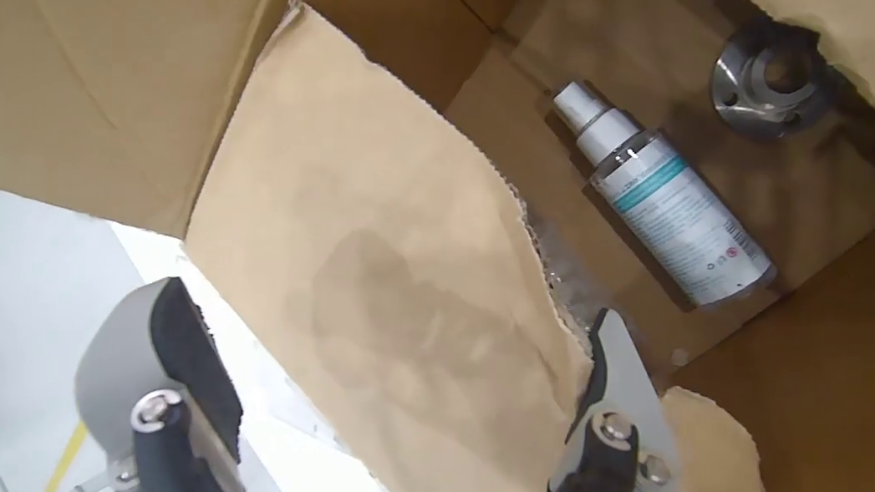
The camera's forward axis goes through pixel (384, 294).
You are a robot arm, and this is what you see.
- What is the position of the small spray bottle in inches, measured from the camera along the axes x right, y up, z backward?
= (5.8, 1.1, -7.5)
